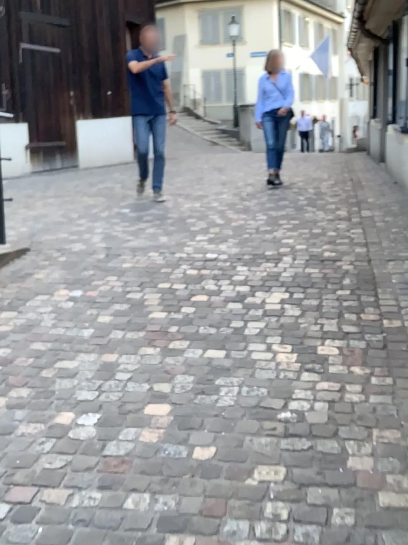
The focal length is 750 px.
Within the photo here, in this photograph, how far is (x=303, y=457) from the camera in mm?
2569

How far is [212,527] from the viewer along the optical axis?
2.23m

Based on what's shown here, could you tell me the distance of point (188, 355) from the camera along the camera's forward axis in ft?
11.5

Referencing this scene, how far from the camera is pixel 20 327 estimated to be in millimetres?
3966

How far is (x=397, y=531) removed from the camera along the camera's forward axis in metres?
2.17

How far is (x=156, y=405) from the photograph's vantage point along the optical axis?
301 centimetres

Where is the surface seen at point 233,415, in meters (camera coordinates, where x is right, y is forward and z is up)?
(0.11, 2.89, -0.54)

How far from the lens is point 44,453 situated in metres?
2.68

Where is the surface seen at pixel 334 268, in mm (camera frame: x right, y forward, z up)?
(843, 4815, 27)

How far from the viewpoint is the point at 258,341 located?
3.62 meters

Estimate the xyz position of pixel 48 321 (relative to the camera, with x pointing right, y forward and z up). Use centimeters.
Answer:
(-83, 405, -26)

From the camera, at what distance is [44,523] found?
90.1 inches
